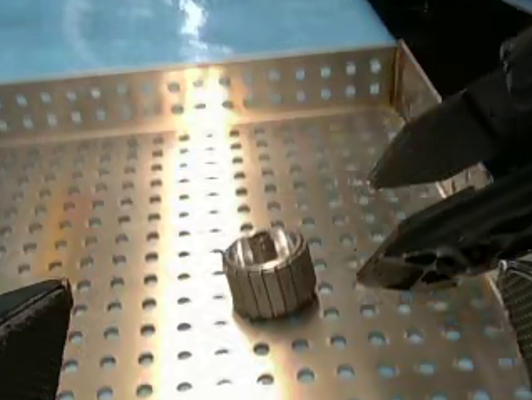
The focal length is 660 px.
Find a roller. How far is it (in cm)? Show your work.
Pixel: (271, 273)
Edge pixels: (259, 229), (280, 317)
Span in the image = sqrt((280 - 259)^2 + (317 - 229)^2) = 90 px
Actual span: about 3.6 cm
Depth = focal length * actual span / span in the image = 660 * 3.6 / 90 = 26.4 cm
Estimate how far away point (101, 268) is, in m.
0.282
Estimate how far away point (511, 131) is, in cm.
23.2
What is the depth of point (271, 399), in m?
0.224
